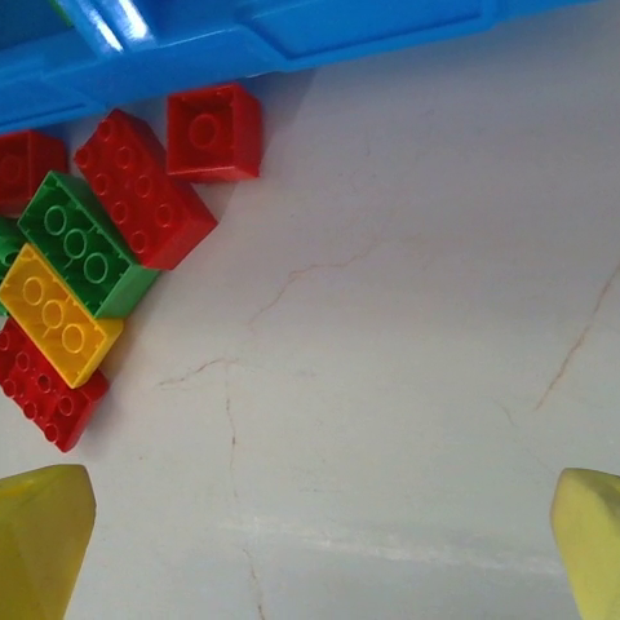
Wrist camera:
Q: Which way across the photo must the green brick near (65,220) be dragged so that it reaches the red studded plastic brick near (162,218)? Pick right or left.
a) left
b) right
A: b
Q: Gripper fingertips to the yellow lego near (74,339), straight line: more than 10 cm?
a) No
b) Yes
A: b
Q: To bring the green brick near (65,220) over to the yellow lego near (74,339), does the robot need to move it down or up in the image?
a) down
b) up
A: a
